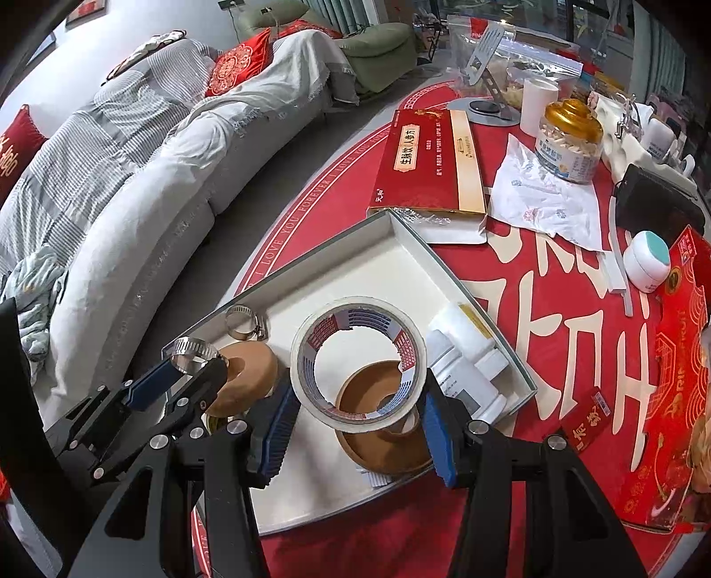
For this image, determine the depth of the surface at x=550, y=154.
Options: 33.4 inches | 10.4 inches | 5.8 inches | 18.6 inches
10.4 inches
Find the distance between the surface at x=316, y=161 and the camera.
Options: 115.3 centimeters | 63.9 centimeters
115.3 centimeters
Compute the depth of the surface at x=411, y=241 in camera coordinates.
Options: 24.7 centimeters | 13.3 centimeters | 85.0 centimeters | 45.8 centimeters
24.7 centimeters
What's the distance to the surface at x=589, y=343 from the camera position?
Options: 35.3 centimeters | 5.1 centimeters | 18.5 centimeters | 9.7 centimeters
18.5 centimeters
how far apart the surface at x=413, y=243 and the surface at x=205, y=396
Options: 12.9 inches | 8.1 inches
8.1 inches
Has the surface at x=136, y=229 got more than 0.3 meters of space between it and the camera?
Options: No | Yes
Yes
